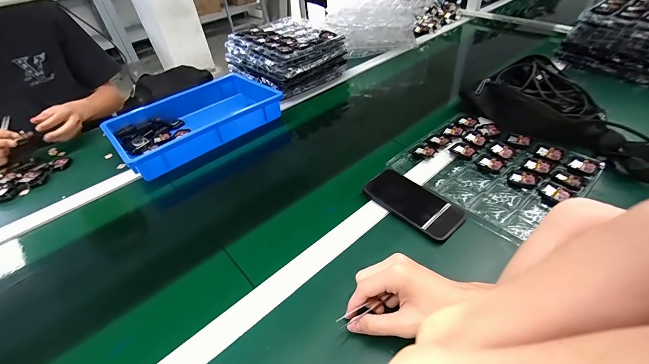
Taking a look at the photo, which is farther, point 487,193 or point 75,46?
point 75,46

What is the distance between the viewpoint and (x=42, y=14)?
0.827 m

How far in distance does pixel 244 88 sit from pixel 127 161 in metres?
0.396

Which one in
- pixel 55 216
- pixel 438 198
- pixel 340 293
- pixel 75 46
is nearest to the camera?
pixel 340 293

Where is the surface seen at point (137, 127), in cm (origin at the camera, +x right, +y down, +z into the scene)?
(-45.2, -13.3, 74.3)

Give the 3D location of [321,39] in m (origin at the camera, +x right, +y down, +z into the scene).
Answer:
(-0.008, -0.389, 0.838)

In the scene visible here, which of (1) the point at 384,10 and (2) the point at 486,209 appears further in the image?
(1) the point at 384,10

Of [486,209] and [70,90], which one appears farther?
[70,90]

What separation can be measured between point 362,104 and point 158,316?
0.865 metres

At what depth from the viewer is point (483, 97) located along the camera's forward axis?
0.661 meters

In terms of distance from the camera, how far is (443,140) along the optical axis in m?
0.630

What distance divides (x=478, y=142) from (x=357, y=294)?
1.384 ft

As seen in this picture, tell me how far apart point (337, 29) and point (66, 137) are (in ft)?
2.555

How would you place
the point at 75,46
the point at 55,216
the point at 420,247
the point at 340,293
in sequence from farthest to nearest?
the point at 75,46, the point at 55,216, the point at 420,247, the point at 340,293

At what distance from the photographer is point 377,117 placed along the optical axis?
1.096m

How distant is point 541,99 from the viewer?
0.585 m

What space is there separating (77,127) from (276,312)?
74.1 centimetres

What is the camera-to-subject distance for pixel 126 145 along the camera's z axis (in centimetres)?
72.5

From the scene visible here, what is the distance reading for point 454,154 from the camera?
0.596 metres

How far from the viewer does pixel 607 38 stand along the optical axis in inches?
29.25

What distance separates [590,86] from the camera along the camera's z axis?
781 mm

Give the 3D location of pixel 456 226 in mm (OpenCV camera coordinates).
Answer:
(201, 69, 470)

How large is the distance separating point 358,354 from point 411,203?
0.818ft
